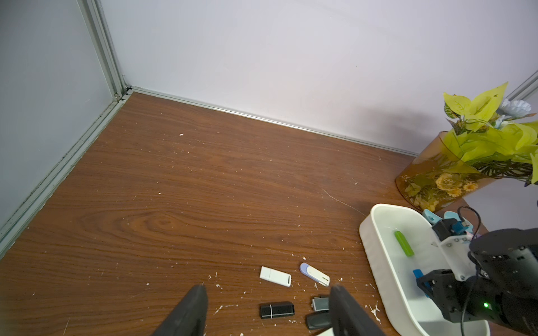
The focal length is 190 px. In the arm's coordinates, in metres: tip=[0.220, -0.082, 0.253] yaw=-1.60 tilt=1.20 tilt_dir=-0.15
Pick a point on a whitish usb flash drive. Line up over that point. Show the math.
Whitish usb flash drive: pixel (309, 271)
Where the gripper would land: (222, 329)
Gap right in the image ≈ 0.143 m
Gap up in the image ≈ 0.081 m
Image right, in the arm's axes = (cos(yaw), sin(yaw)) = (cos(-1.60), sin(-1.60)) = (-0.029, -1.000)
Image up, in the arm's axes = (-sin(yaw), cos(yaw)) = (1.000, -0.029)
Move = gap right × image right + gap up × image up = 0.143 × (-0.029, -1.000) + 0.081 × (1.000, -0.029) = (0.077, -0.145) m
Goal = tip + move = (0.220, -0.082) + (0.077, -0.145) = (0.297, -0.227) m
Distance to move = √(0.077² + (-0.145)²) = 0.164 m
Lined up already (within 0.02 m)? 0.164 ≥ 0.02, so no
